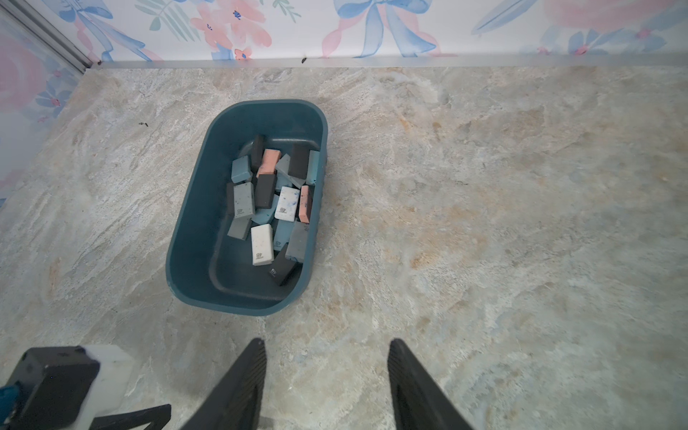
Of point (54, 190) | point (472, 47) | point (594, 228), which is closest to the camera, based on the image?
point (594, 228)

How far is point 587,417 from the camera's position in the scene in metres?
0.216

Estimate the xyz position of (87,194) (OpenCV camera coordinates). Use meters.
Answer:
(-0.410, -0.032, 0.412)

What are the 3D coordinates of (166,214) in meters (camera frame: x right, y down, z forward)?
(-0.246, 0.000, 0.368)

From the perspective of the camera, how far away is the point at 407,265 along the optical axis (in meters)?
0.285

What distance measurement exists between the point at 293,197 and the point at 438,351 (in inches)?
9.18

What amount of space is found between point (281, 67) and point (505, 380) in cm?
51.6

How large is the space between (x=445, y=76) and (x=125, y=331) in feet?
1.837

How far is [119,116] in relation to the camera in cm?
46.4

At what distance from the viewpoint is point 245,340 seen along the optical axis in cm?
28.8

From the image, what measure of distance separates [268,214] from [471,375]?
280 mm

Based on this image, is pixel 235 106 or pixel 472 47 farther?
pixel 472 47

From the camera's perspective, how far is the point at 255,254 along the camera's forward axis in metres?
0.297

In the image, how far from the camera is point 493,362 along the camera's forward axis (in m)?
0.240

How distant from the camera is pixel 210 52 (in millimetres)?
482

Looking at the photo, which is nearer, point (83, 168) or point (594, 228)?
point (594, 228)

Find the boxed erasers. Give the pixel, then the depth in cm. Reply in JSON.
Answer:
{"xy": [262, 243], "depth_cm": 30.0}

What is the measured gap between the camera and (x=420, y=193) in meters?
0.311
